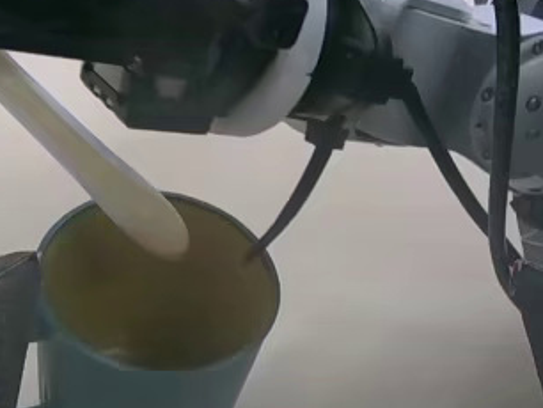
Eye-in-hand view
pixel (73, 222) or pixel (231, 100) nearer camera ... Pixel (231, 100).
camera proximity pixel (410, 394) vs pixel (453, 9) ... Pixel (453, 9).
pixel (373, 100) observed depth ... 0.236 metres.
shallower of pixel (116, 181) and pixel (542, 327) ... Pixel (542, 327).
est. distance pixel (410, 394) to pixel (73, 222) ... 0.183 metres.
